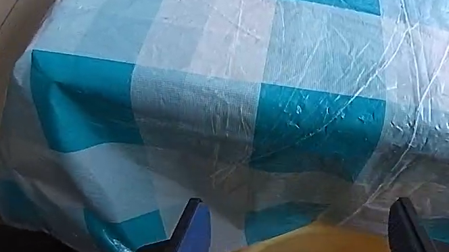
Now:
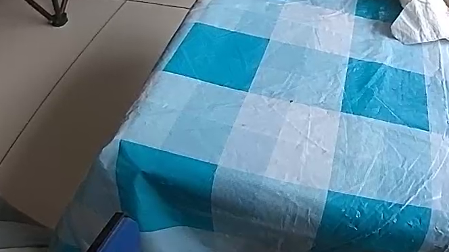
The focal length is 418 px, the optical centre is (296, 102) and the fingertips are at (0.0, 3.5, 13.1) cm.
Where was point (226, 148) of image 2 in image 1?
[146, 44]
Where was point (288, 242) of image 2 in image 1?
[224, 149]
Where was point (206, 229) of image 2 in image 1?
[136, 143]
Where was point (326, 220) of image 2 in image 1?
[262, 118]
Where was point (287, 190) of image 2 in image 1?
[215, 86]
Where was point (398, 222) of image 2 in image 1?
[347, 117]
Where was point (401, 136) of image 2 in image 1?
[347, 21]
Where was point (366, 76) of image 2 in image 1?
out of view
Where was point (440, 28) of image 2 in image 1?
out of view
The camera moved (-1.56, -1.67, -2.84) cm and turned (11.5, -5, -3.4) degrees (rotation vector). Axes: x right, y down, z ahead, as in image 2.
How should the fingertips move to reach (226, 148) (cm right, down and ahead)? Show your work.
Match in image 1: (146, 44)
Lens distortion: too large to triangulate
Depth by eye ≈ 21.5 cm
Right of the camera = (x − centre x) × depth ÷ focal length = (226 − 296) × 21.5 ÷ 418 = -3.6 cm
Down from the camera = (y − centre y) × depth ÷ focal length = (148 − 102) × 21.5 ÷ 418 = 2.4 cm
Offset = (right, down, depth) − fingertips = (-3.6, 2.4, 21.5) − (0.0, 3.5, 13.1) = (-3.6, -1.1, 8.4) cm
Between the fingers? no
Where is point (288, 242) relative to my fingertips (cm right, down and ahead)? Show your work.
Match in image 1: (224, 149)
Lens distortion: small
Corrected for the turn = (224, 149) rotated by (-11.5, 5, 3.4) degrees = (254, 233)
Disparity in x = 254 − 288 = -34 px
Pixels from centre = 254 − 296 = -42 px
Depth = (focal length × move right − pixels from centre × move ahead) ÷ disparity = (418 × (-1.56) − (-42) × (-2.84)) ÷ (-34) = (-652.08 − 119.28) ÷ (-34) = -771.36 ÷ (-34) = 22.7 cm
Right of the camera ≈ -0.5 cm
Down from the camera ≈ 7.9 cm
Offset = (right, down, depth) − fingertips = (-0.5, 7.9, 22.7) − (0.0, 3.5, 13.1) = (-0.5, 4.4, 9.6) cm
Between the fingers? no
